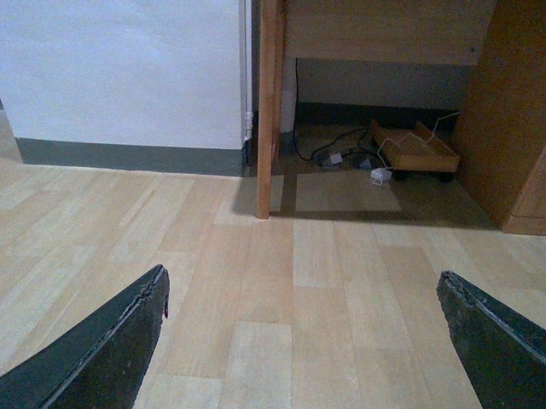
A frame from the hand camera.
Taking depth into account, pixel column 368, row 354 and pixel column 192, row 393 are 33.7 cm apart.
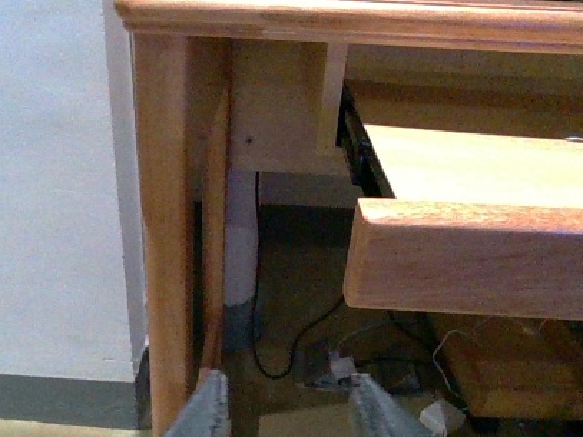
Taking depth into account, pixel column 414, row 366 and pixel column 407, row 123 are 87.1 cm apart.
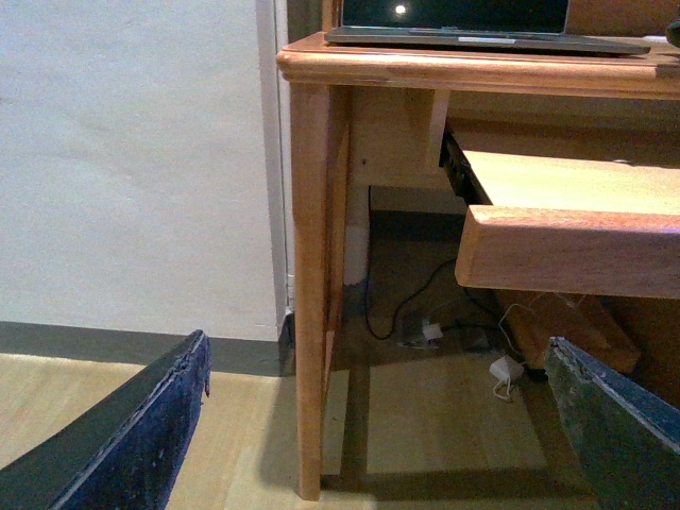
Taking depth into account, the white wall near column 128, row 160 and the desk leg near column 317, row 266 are 48.3 cm apart.
